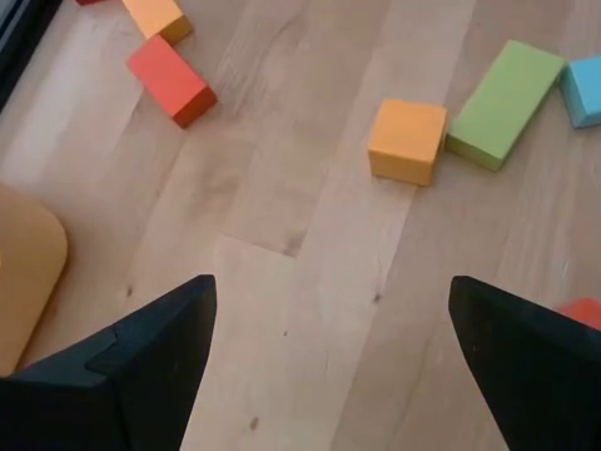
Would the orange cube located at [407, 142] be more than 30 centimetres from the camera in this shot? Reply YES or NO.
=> NO
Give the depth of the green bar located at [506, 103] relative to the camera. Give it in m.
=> Estimated at 0.194 metres.
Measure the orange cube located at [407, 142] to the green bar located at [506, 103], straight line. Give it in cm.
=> It's about 5.4 centimetres.
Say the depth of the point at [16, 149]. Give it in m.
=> Maybe 0.279 metres.
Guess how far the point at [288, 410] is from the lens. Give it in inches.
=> 7.5 inches.
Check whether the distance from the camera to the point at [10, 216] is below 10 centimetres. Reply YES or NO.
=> NO
